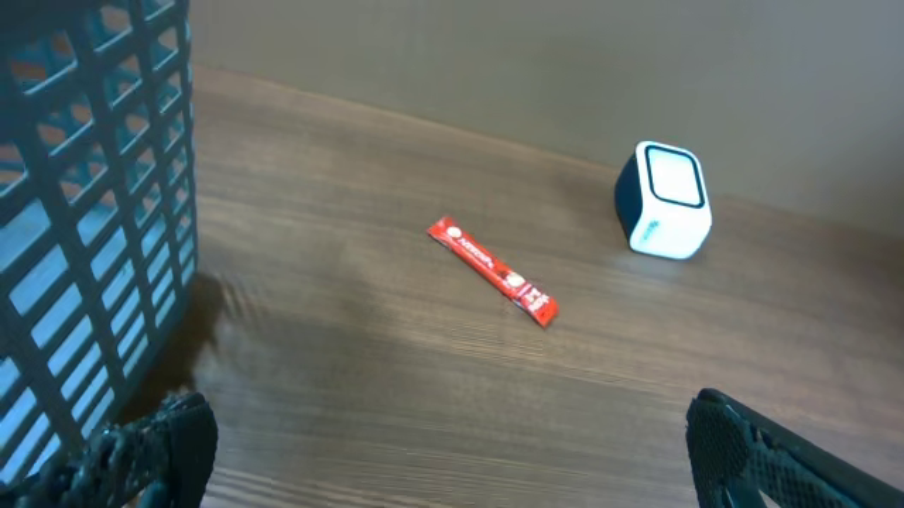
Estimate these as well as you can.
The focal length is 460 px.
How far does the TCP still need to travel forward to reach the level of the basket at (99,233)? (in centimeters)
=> Approx. 10.9 centimetres.
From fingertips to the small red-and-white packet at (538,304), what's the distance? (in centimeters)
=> Approx. 35.0 centimetres.
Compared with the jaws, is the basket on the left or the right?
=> Left.
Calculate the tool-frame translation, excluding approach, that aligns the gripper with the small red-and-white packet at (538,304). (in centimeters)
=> Right 8.1 centimetres, down 16.1 centimetres.
